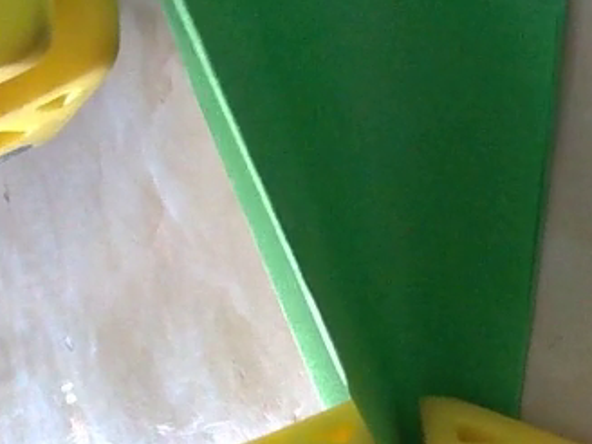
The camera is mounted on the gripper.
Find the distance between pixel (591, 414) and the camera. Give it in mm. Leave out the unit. 77
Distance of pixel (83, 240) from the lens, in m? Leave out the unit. 0.192
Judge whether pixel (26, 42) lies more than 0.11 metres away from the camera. no
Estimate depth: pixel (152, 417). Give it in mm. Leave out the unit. 174
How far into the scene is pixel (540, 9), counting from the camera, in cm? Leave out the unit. 7.2
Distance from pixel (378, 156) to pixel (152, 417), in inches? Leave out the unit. 4.2
